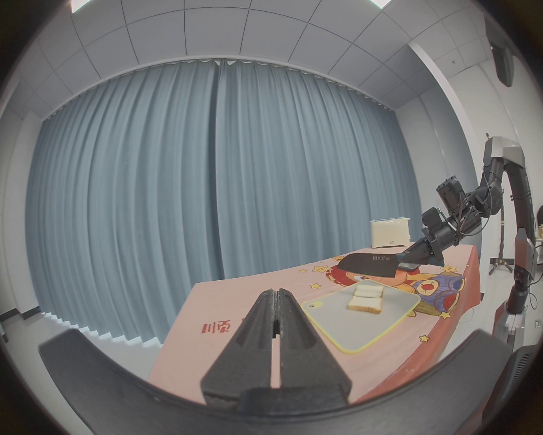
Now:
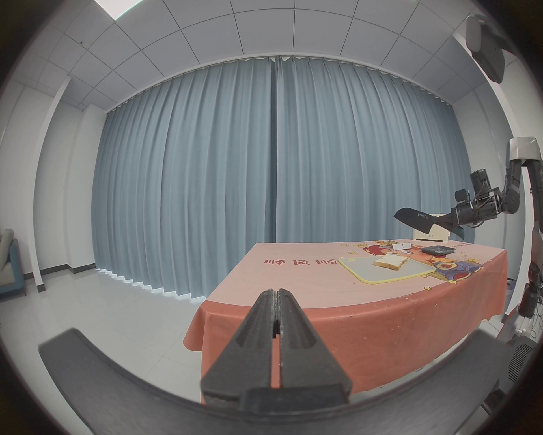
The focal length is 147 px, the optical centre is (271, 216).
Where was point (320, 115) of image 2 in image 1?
[264, 122]
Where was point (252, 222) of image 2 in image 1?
[193, 249]
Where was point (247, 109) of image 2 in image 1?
[183, 115]
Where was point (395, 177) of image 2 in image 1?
[343, 183]
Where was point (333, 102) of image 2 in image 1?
[278, 108]
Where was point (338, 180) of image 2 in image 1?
[285, 191]
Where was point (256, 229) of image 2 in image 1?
[198, 255]
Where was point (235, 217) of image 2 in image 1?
[172, 244]
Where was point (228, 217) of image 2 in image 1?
[164, 245]
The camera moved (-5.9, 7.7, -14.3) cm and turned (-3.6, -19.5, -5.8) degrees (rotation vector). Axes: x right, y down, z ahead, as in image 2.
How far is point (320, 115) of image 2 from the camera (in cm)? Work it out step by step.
Match in image 1: (264, 122)
Lens distortion: too large to triangulate
Estimated depth ≈ 124.2 cm
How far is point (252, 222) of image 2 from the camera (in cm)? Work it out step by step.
Match in image 1: (193, 249)
Lens distortion: too large to triangulate
Estimated depth ≈ 127.8 cm
